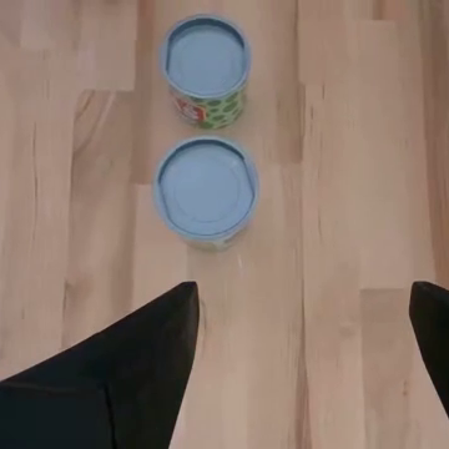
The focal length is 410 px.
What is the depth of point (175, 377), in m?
0.09
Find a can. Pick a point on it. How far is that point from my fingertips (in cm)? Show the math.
Where the fingertips would meet: at (310, 295), depth: about 10.9 cm
Can: at (205, 54), depth: about 28.9 cm
Ahead = object depth - fingertip depth = 28.9 - 10.9 = 18.0 cm
Right of the fingertips: about -5.8 cm
Down from the fingertips: about -14.2 cm
Total distance = sqrt(ahead^2 + right^2 + down^2) = sqrt(18.0^2 + (-5.8)^2 + (-14.2)^2) = 23.6 cm
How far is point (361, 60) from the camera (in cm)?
36.1
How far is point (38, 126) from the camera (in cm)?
32.0
